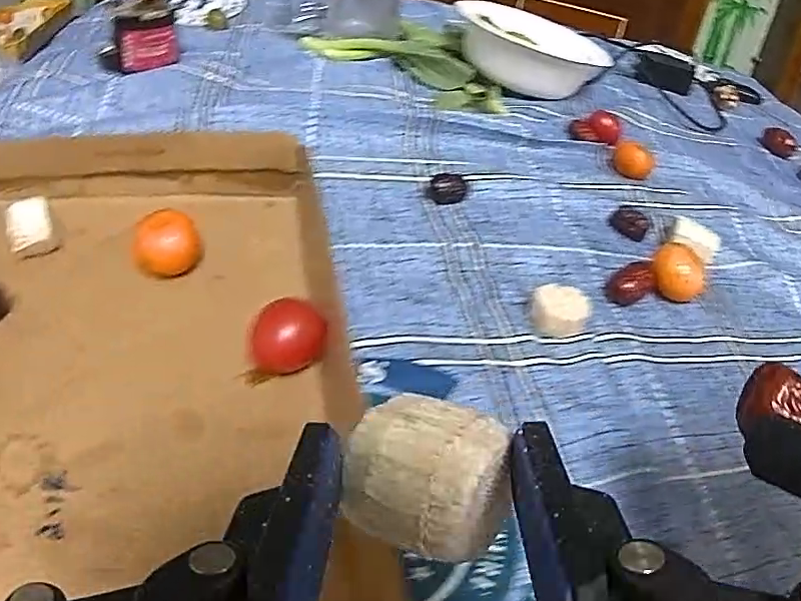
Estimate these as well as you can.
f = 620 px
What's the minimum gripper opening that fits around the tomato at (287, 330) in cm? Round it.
Roughly 3 cm.

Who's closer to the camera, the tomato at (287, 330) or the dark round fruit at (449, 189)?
the tomato

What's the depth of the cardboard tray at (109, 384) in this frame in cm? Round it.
The cardboard tray at (109, 384) sits about 22 cm away.

